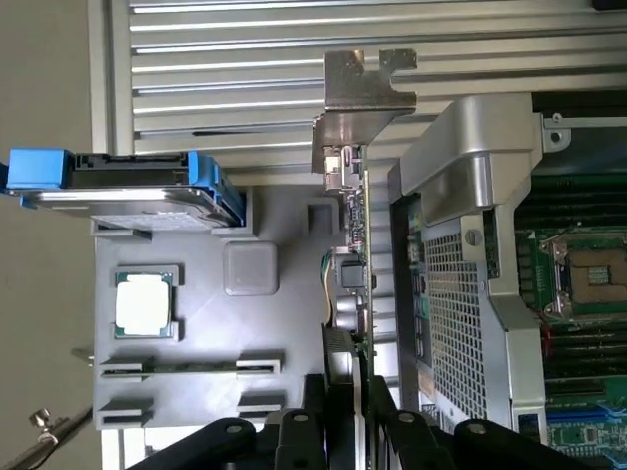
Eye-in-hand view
In terms of distance to the camera, between the point at [223, 54] and the point at [57, 317] the larger belongs to the point at [57, 317].
As for the point at [491, 392] and the point at [317, 302], the farther away is the point at [317, 302].
The image puts the point at [199, 449] at a depth of 8.4 centimetres.
From the viewpoint of this photo, the point at [38, 334] is 118.1 centimetres away.
Seen from the camera, the point at [32, 344] lies at a depth of 117.9 centimetres.
A string stretched from the point at [32, 344] to the point at [57, 317] would measure 10.9 centimetres.
